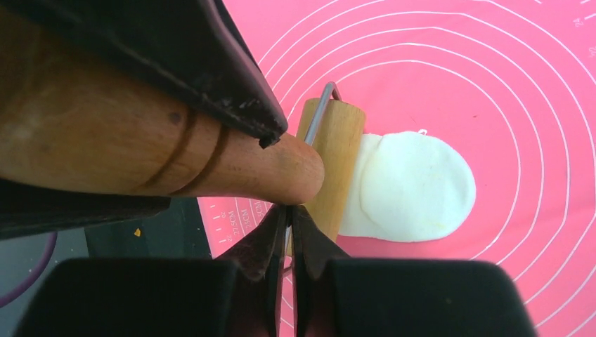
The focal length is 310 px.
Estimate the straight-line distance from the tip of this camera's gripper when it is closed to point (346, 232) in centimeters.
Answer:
7.6

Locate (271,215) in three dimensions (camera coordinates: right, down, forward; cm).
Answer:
(-0.9, 1.8, 11.5)

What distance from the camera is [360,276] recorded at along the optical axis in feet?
0.10

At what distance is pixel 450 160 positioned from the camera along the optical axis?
19.2 cm

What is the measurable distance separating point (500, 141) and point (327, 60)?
0.13 metres

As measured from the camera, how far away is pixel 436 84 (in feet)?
0.66

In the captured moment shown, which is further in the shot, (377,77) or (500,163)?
(377,77)

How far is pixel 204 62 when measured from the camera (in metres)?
0.04

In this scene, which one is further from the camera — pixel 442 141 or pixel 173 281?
pixel 442 141

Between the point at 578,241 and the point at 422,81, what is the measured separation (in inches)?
5.03

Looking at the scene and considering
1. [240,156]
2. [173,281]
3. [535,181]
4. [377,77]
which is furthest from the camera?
[377,77]

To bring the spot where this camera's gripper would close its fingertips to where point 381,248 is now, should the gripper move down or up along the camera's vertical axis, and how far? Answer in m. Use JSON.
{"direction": "down", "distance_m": 0.035}

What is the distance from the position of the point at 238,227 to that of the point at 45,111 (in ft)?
0.69

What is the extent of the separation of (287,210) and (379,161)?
103mm

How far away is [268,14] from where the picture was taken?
0.808 feet

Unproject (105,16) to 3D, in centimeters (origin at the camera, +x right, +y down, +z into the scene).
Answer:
(-2.0, -1.6, 3.2)

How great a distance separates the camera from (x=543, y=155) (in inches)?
6.97

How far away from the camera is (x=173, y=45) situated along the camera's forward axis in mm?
39

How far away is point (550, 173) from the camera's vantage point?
17.5cm

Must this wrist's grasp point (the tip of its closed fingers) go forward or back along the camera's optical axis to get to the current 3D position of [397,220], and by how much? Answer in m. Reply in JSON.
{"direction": "forward", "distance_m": 0.050}

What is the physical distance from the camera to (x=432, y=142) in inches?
7.76

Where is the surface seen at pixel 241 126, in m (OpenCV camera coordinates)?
(-0.011, -0.008, 0.061)

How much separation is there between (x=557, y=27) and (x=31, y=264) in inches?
19.21

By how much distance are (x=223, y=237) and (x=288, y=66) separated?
0.14 m

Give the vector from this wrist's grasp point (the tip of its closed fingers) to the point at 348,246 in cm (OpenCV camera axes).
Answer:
(4.0, 3.6, 6.1)

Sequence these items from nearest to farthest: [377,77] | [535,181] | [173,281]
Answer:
[173,281]
[535,181]
[377,77]
